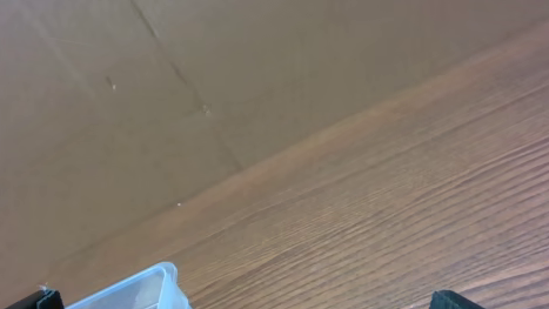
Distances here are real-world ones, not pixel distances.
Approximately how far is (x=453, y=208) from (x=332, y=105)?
29.4 centimetres

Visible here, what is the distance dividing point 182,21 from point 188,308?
0.393 meters

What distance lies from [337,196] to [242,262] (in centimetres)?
13.5

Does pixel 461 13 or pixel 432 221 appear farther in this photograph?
pixel 461 13

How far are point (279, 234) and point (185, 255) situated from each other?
14.9 centimetres

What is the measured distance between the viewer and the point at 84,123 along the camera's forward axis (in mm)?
593

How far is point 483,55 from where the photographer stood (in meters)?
0.574

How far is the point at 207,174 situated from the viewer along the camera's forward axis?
0.648 metres

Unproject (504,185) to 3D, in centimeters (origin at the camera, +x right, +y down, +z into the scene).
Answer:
(19.9, 2.7, 34.8)

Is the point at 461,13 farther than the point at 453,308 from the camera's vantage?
Yes

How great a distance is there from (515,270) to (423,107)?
0.965 feet

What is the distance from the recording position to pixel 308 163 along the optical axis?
0.557 m

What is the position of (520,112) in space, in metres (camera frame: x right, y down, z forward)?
(0.256, -0.044, 0.424)

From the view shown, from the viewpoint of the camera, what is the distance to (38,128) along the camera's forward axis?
59.0 cm

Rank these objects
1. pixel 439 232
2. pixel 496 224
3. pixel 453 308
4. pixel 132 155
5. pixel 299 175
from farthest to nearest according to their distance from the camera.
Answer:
pixel 132 155, pixel 299 175, pixel 439 232, pixel 496 224, pixel 453 308

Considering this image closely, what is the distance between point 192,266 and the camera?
0.476 meters

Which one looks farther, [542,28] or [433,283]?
[542,28]

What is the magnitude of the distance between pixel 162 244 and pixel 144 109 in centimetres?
21.4

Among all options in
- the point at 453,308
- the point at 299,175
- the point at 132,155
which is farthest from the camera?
the point at 132,155

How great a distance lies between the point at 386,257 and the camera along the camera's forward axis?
34.0cm

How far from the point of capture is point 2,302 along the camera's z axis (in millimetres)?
685

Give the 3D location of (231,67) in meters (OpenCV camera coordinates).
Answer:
(-0.066, -0.129, 0.573)

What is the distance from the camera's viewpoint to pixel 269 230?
1.514 ft
